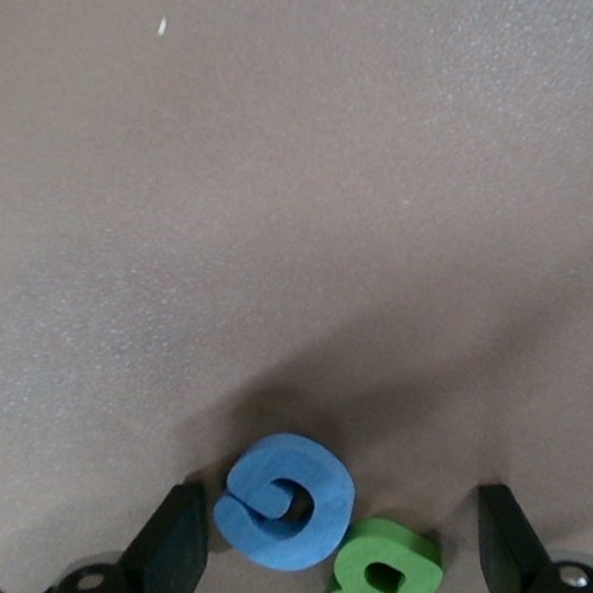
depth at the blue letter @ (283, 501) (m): 0.146
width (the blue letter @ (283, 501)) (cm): 3.1
